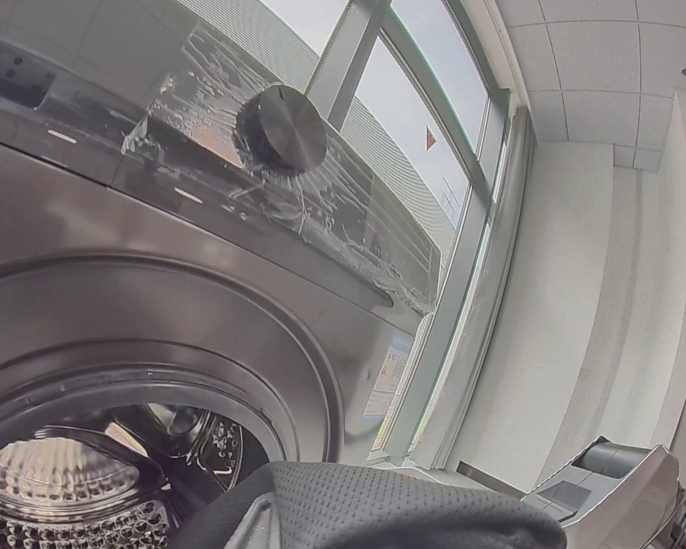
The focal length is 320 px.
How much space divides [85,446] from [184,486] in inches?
7.14

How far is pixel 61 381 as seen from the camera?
0.119 m

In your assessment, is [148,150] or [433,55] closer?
[148,150]

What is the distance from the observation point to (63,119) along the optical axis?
105 millimetres

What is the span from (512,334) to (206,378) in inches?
94.19

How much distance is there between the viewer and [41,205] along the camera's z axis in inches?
4.12

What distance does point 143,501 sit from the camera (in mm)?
390

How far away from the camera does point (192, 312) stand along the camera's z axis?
0.178 metres

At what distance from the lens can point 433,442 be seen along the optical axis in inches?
75.93

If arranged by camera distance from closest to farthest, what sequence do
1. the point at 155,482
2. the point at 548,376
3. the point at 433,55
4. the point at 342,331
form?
the point at 342,331, the point at 155,482, the point at 433,55, the point at 548,376

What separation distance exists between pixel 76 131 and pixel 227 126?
0.265 feet

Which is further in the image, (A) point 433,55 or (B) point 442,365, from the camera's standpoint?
(B) point 442,365

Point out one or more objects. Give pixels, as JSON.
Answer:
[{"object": "cloth", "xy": [420, 532]}, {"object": "drum", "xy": [54, 520]}]

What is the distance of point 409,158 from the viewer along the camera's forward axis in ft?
5.220

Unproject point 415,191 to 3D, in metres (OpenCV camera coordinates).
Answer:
(0.383, -0.440, 1.685)

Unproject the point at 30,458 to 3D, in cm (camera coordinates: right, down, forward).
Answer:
(-44.4, 25.1, 26.7)

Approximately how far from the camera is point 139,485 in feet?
1.322

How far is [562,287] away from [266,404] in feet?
8.142
